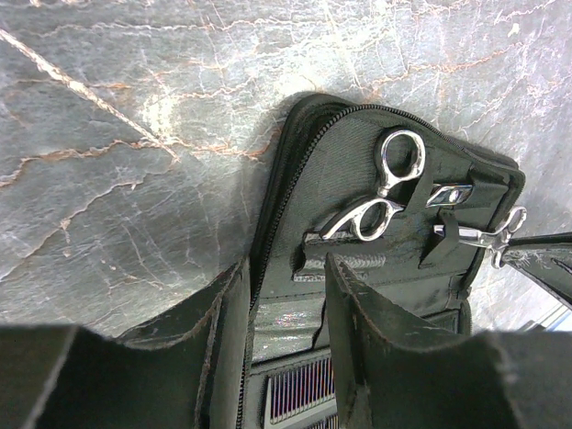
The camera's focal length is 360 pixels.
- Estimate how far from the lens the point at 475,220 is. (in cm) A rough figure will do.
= 25
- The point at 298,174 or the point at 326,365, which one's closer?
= point at 298,174
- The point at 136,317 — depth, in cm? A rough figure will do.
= 13
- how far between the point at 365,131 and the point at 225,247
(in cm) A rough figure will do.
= 8
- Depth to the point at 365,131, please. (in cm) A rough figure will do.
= 15
